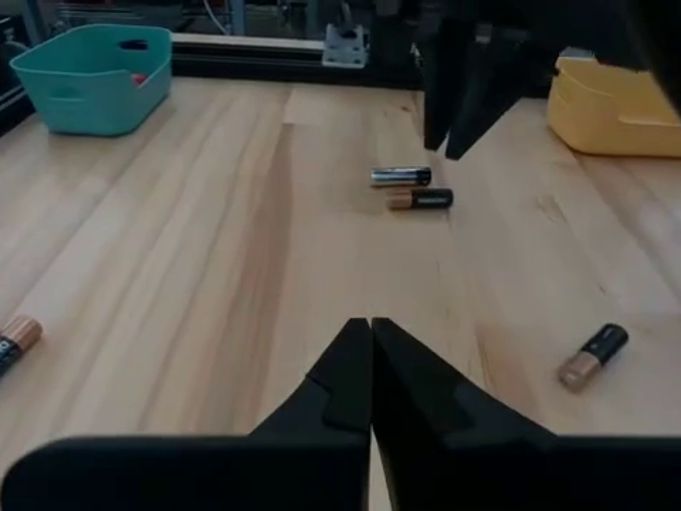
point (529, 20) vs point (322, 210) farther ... point (322, 210)
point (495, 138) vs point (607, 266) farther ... point (495, 138)
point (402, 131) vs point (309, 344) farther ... point (402, 131)
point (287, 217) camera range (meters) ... 0.331
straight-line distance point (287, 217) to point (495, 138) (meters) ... 0.245
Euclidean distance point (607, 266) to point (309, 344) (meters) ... 0.211
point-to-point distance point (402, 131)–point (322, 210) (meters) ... 0.164
